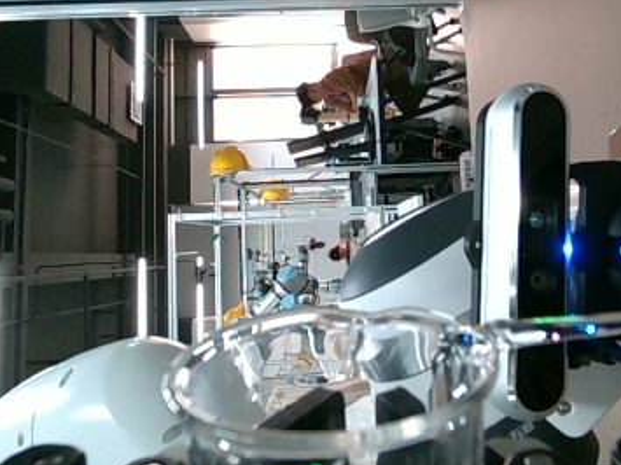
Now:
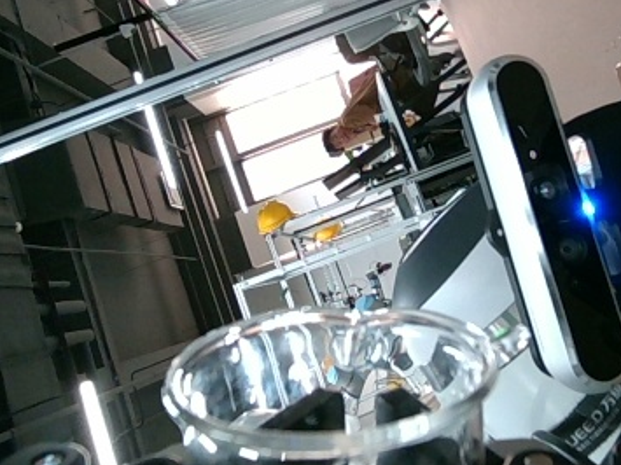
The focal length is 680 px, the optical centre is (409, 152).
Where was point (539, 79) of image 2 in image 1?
[562, 116]
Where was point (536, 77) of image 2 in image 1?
[560, 113]
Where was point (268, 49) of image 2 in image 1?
[277, 1]
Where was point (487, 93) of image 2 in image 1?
[511, 113]
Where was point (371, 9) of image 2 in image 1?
out of view
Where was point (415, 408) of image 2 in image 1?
on the gripper
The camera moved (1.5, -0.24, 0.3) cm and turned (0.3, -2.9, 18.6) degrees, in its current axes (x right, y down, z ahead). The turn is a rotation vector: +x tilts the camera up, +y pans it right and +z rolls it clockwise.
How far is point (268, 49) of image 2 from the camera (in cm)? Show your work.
In image 1: (277, 1)
Lens distortion: small
Corrected for the turn = (277, 1) rotated by (-0.3, 2.9, -18.6) degrees = (272, 50)
Parallax in x = 272 - 268 = 4 px, too small to triangulate
Depth by eye ≈ 134.8 cm
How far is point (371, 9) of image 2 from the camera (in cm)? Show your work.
In image 1: out of view, so can't triangulate
Depth by eye ≈ 135.4 cm
